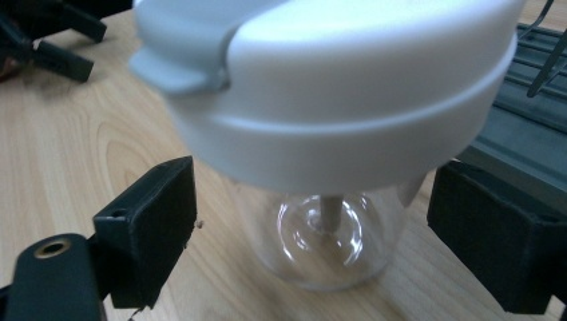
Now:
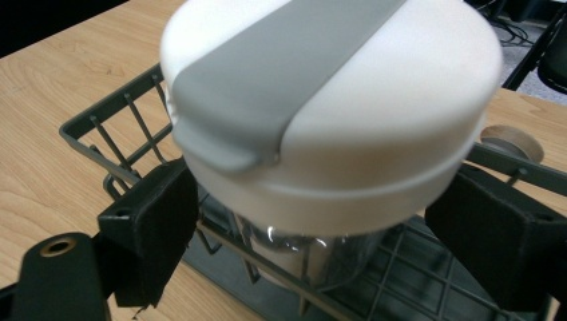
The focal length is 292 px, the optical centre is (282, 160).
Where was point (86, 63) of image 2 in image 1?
out of view
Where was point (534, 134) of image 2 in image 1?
out of view
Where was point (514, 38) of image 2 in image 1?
out of view
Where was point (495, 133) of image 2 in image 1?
out of view
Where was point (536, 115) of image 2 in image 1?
out of view
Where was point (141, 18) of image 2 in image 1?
out of view
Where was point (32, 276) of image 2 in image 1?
on the gripper
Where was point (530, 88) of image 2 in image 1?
out of view
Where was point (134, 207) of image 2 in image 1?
on the gripper
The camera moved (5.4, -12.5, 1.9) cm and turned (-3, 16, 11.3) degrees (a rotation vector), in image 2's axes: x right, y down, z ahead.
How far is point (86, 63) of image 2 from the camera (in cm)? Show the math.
Same point in image 1: out of view, so can't triangulate
Depth ≈ 35.4 cm
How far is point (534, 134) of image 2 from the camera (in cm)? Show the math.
Same point in image 1: out of view, so can't triangulate
Depth ≈ 26.5 cm
